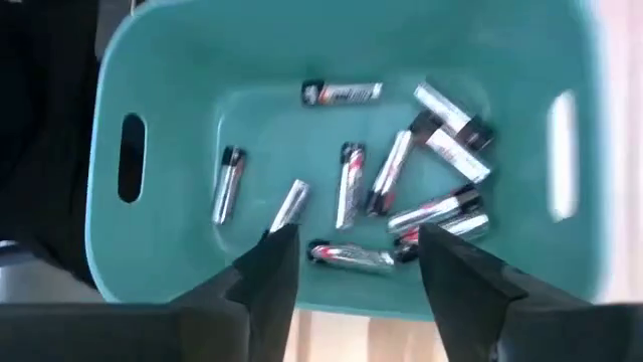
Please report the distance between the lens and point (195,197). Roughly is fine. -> Approximately 20 centimetres.
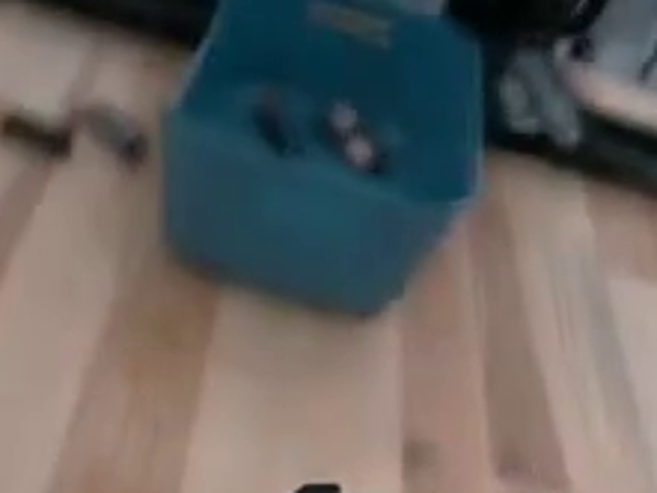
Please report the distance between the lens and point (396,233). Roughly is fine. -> Approximately 42 centimetres.
